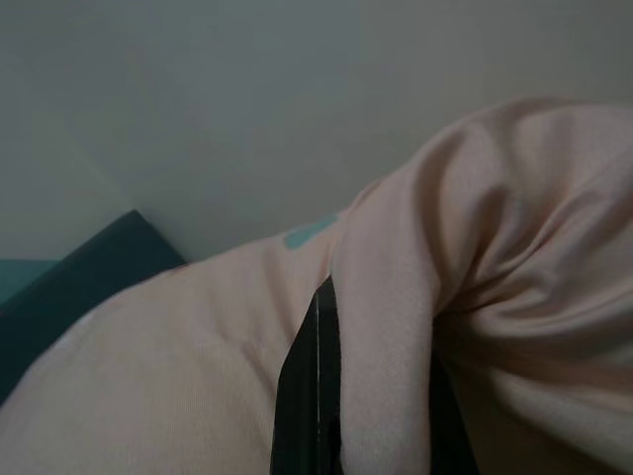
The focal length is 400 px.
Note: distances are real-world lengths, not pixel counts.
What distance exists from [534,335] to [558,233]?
0.78 inches

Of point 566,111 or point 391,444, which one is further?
point 566,111

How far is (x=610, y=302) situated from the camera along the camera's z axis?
0.232ft

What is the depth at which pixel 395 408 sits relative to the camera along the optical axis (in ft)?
0.197

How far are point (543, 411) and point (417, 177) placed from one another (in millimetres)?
50

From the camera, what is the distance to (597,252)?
0.237 ft

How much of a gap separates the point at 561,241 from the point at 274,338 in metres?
0.078

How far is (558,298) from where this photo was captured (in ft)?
0.243

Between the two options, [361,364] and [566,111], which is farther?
[566,111]

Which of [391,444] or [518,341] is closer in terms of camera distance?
[391,444]

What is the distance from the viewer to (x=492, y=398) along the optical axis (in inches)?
3.26

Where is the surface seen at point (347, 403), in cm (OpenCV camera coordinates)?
(0.5, 2.7, 6.4)

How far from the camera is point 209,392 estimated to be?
0.106 metres

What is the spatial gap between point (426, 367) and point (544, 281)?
31 millimetres

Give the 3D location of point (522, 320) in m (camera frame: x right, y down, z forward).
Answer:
(0.040, 0.017, 0.078)

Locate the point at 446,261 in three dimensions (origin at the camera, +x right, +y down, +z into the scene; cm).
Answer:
(2.5, 0.5, 7.7)

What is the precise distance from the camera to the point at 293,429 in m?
0.065

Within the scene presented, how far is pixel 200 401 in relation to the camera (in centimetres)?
10.4

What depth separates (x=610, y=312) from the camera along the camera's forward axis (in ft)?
0.231

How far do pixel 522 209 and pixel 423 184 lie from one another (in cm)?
1.9
